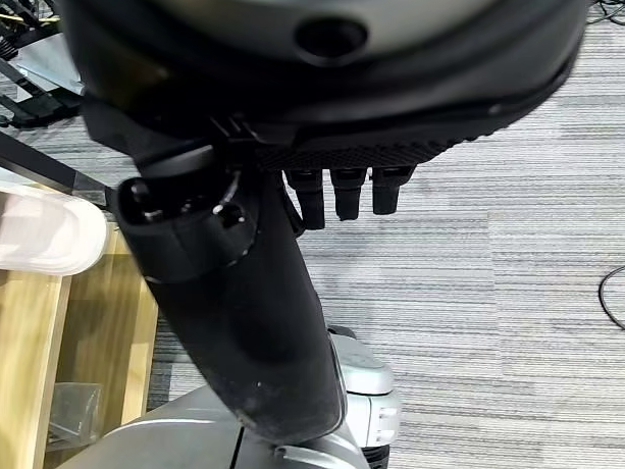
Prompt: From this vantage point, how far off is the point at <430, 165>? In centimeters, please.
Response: roughly 64.3 centimeters

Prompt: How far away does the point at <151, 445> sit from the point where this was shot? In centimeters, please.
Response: roughly 10.6 centimeters

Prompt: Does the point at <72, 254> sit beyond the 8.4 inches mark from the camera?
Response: yep

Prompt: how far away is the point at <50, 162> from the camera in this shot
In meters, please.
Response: roughly 0.331 meters

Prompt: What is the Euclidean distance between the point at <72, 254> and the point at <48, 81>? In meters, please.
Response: roughly 0.535 meters

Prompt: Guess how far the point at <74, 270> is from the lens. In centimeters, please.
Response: roughly 33.7 centimeters

